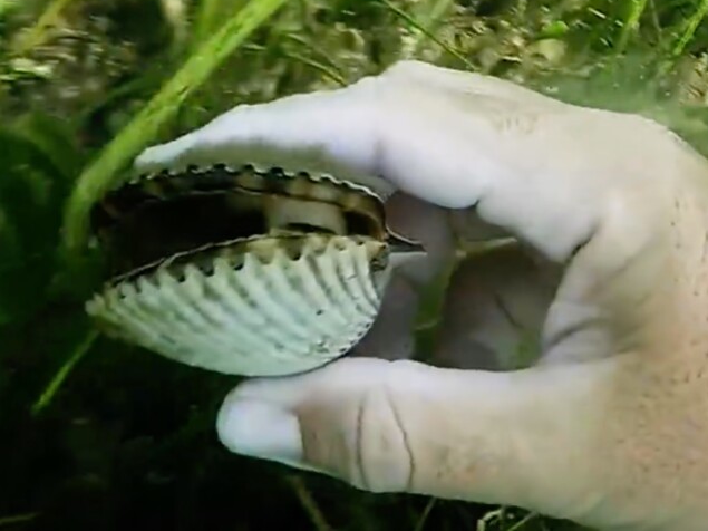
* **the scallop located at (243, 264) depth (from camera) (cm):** 34.0
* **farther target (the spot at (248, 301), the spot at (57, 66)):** spot at (57, 66)
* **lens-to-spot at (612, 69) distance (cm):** 49.5
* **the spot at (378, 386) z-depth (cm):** 38.3
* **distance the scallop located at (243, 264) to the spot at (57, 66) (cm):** 12.3
